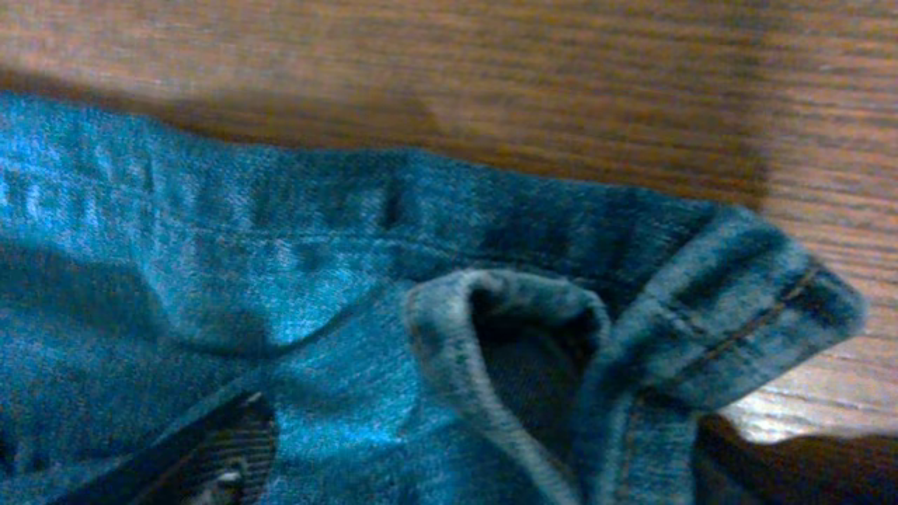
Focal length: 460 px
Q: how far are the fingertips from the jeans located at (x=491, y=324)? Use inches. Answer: 0.9
